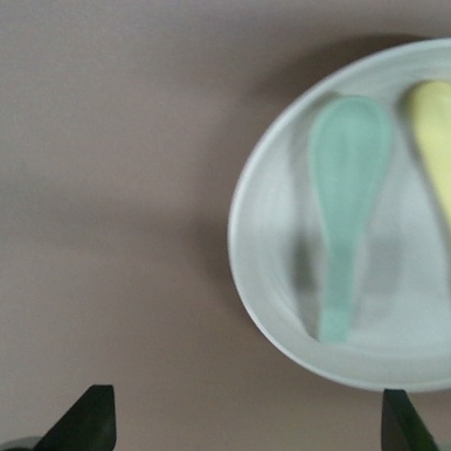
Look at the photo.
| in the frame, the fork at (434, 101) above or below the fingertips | above |
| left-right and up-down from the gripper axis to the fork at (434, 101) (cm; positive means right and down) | (8.3, -12.4) |
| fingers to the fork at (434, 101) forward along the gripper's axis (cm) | 5.8 |
